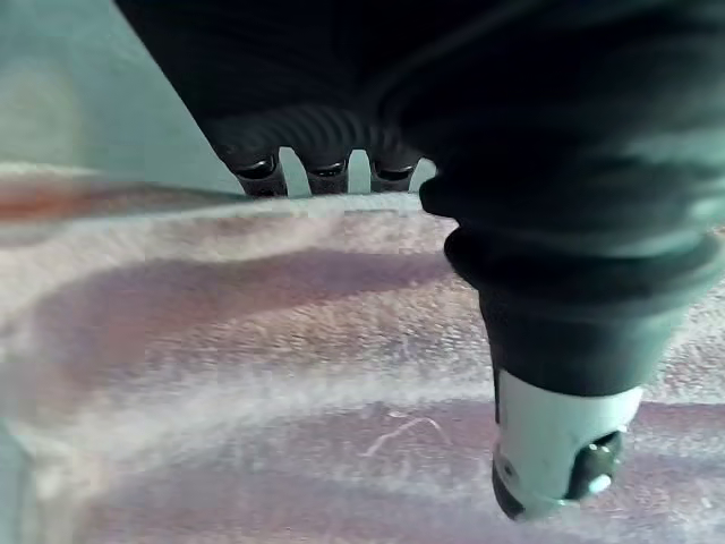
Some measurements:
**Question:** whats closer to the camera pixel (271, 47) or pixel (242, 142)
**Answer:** pixel (271, 47)

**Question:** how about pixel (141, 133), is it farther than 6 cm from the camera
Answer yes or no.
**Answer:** yes

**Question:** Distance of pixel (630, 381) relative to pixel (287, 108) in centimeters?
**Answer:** 9.1 cm

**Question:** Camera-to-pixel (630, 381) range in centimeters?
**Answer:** 6.1 cm

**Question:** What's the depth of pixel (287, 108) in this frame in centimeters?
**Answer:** 8.2 cm

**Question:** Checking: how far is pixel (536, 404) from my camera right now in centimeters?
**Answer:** 6.9 cm

